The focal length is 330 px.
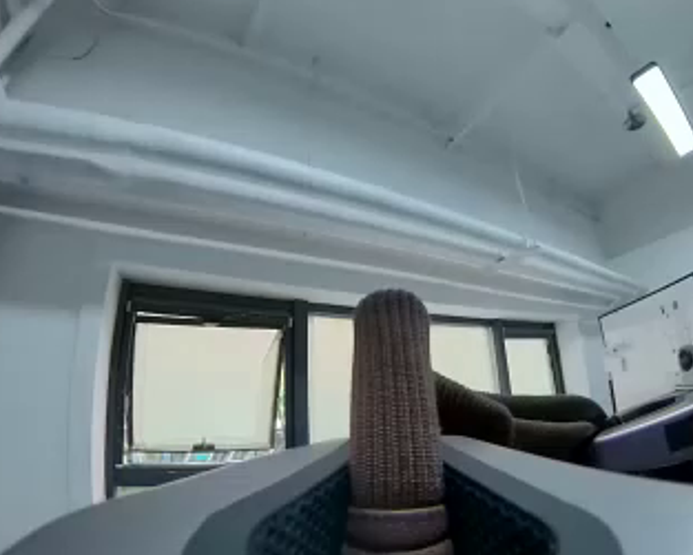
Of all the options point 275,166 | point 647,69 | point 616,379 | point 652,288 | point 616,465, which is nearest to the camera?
point 616,465

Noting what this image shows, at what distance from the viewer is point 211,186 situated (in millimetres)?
1278

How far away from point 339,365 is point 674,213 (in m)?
3.964

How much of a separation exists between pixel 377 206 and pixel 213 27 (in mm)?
1702

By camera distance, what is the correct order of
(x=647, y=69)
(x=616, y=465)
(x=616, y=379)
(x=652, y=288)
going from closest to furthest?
1. (x=616, y=465)
2. (x=647, y=69)
3. (x=616, y=379)
4. (x=652, y=288)

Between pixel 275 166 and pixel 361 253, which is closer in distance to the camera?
pixel 275 166

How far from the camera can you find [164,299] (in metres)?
1.662

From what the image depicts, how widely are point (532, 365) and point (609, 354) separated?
0.725 m

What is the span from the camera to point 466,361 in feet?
8.199

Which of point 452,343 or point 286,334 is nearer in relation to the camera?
point 286,334

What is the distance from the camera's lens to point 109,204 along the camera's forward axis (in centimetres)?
137.9

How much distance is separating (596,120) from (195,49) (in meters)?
3.297

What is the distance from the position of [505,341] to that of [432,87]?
2.227 meters

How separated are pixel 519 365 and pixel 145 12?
3.909 meters

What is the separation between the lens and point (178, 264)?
147.5cm

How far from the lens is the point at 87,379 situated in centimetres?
116.3

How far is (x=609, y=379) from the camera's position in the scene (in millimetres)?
2334

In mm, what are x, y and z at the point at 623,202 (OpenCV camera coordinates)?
(3429, -965, 3290)

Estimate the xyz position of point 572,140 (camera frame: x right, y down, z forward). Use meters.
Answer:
(2.177, -1.370, 2.686)

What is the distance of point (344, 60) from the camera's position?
2102 millimetres

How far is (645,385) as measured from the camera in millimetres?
1917

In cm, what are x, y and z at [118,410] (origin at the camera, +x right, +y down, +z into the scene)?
(-109.8, 62.3, 140.4)
